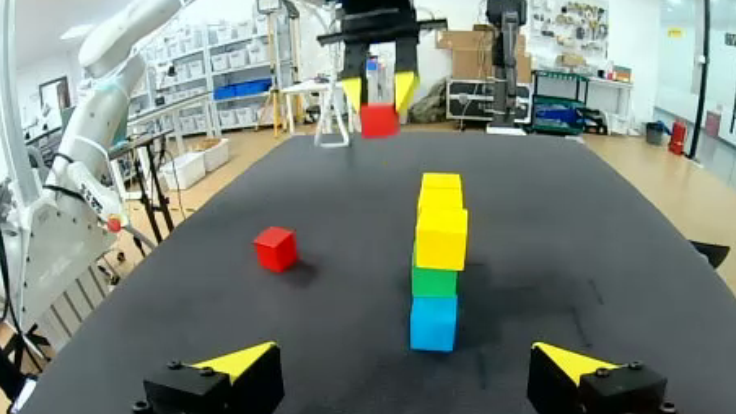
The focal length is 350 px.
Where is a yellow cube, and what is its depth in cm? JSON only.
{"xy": [442, 235], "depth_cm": 20.4}
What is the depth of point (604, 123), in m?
3.922
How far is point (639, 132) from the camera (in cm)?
410.2
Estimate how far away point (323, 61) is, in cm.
406.7
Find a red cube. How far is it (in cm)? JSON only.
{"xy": [274, 246], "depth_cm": 29.8}
